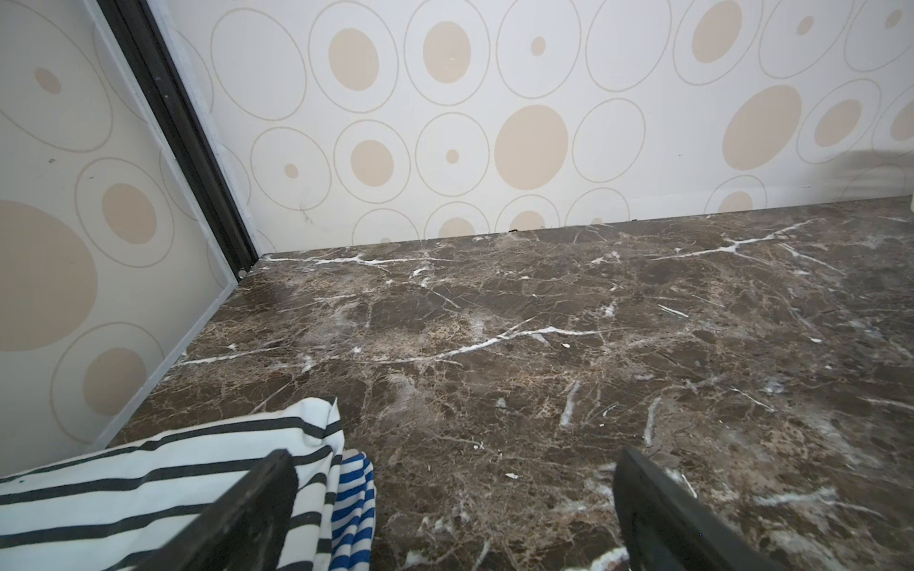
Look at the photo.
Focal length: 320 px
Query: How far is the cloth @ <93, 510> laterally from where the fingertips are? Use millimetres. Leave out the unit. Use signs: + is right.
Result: -173
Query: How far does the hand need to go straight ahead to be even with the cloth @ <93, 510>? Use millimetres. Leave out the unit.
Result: 29
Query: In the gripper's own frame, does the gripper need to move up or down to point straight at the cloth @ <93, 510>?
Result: down
